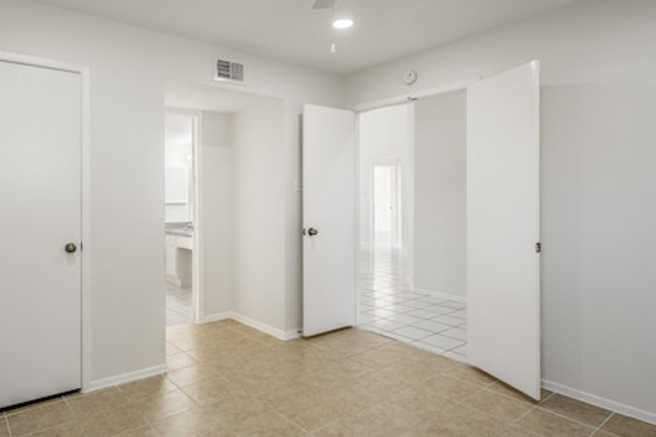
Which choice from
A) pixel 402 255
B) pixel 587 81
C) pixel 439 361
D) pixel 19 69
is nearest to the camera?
pixel 19 69

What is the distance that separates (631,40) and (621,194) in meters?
0.96

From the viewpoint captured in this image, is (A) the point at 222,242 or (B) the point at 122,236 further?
(A) the point at 222,242

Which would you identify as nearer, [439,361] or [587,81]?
[587,81]

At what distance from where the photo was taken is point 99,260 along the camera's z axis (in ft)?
9.55

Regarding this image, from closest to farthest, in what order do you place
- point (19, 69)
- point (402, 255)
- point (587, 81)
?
point (19, 69) < point (587, 81) < point (402, 255)

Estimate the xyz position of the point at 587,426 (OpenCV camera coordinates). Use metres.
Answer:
(1.51, 1.22, 2.75)

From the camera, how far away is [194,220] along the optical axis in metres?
4.56

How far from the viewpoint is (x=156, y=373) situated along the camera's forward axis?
3.22 metres

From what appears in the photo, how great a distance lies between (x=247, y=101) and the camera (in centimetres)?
408

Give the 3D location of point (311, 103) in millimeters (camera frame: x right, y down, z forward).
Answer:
(-181, -1184, 4319)

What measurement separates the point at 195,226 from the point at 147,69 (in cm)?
189

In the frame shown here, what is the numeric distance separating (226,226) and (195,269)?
22.6 inches

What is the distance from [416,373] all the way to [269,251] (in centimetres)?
177

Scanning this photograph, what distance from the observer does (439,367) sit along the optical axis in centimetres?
355

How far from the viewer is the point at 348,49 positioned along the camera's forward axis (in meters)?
3.78

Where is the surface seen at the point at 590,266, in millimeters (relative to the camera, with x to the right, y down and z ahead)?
(1716, 307, 3031)

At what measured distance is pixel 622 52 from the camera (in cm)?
284

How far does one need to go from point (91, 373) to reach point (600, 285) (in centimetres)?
349

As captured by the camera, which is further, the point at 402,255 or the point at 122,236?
the point at 402,255

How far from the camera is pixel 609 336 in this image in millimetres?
2978

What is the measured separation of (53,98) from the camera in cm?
266

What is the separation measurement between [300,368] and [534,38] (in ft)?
9.97
